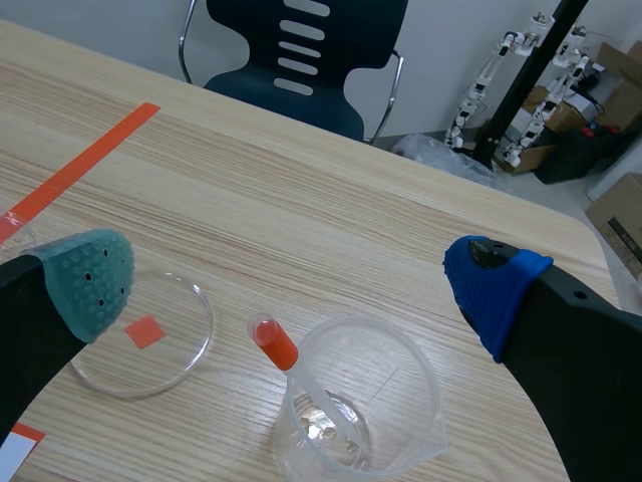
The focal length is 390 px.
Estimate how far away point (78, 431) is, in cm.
22.5
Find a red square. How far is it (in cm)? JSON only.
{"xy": [143, 331], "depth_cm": 27.0}
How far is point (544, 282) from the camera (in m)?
0.081
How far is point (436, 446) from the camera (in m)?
0.180
